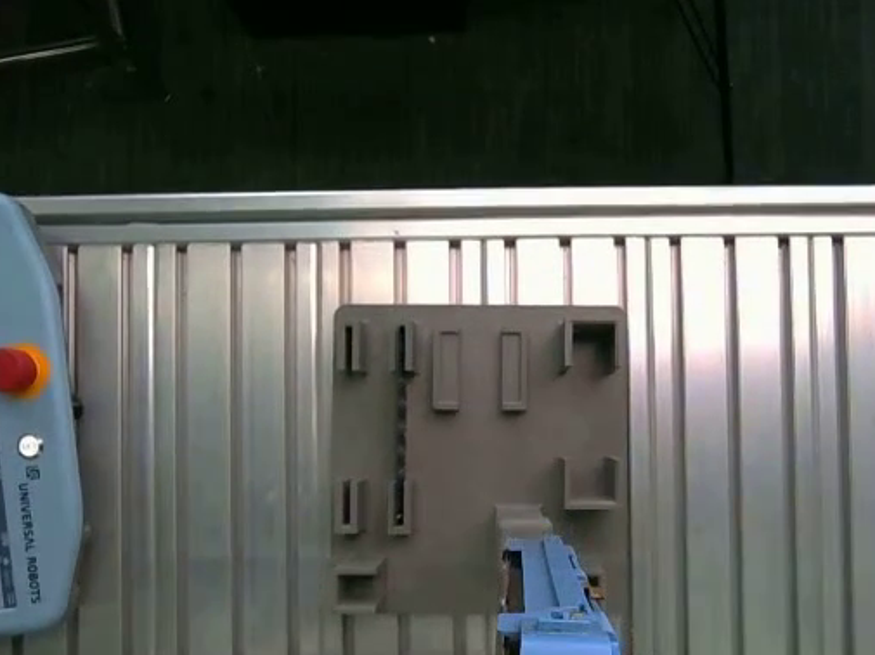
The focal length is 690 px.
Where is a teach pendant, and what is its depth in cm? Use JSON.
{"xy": [11, 430], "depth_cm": 44.8}
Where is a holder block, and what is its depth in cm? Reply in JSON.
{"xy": [477, 466], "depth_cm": 48.0}
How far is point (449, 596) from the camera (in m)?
0.479
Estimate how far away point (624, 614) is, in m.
0.489
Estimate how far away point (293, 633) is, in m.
0.487
